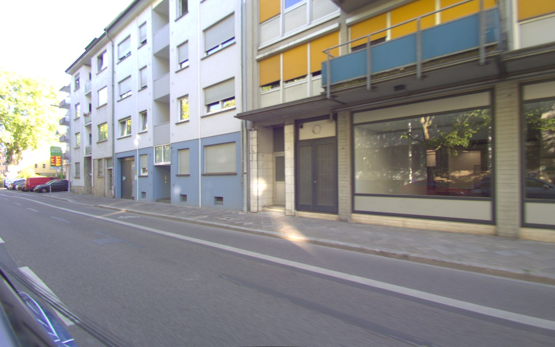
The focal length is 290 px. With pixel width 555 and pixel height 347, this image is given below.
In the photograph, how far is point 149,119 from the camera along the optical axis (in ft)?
59.3

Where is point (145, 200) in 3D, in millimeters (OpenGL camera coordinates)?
(-8141, -1731, -18395)

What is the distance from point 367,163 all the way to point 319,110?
235 cm

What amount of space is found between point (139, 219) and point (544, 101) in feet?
44.3

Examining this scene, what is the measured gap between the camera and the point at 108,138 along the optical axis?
2282 centimetres

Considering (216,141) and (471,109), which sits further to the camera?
(216,141)

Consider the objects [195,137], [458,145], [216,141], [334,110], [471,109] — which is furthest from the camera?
[458,145]

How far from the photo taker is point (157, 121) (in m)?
18.0

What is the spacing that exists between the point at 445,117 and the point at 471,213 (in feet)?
8.56

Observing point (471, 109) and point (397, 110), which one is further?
point (397, 110)

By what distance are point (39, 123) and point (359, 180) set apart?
79705mm

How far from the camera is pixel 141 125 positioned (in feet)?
63.1

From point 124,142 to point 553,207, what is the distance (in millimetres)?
22289

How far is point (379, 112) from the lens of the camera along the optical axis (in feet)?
27.6

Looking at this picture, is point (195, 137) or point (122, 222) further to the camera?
point (195, 137)

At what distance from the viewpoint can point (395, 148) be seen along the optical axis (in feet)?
38.5

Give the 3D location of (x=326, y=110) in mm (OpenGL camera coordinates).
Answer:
(1749, 2002, -9506)

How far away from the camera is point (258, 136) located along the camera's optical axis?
456 inches

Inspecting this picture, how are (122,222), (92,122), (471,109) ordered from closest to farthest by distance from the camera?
(471,109) < (122,222) < (92,122)

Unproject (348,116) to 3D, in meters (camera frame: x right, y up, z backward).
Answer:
(2.34, 1.67, -8.94)

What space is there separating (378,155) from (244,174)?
5290 millimetres

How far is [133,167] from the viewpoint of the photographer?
20456 millimetres

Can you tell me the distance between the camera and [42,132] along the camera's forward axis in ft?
222
